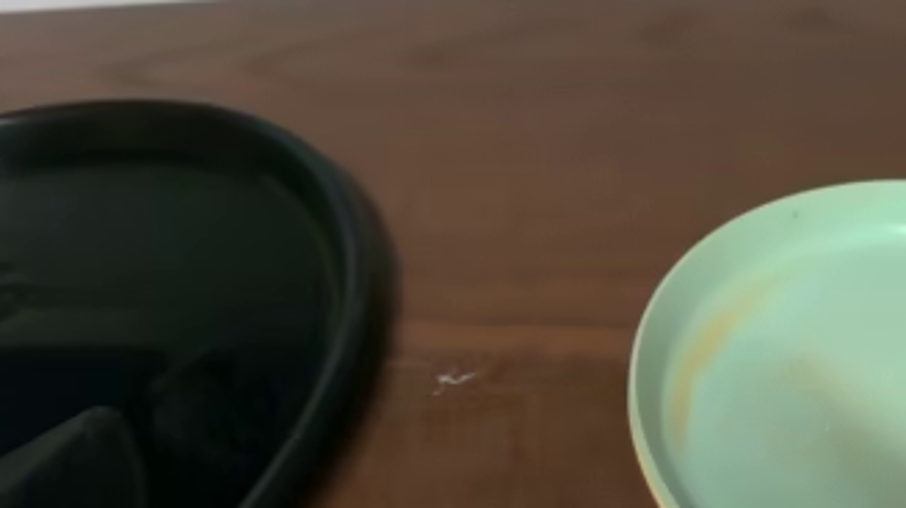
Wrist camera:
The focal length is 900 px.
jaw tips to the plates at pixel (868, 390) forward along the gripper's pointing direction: 160 mm
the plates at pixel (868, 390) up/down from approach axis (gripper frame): 125 mm down
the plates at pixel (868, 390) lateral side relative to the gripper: Right
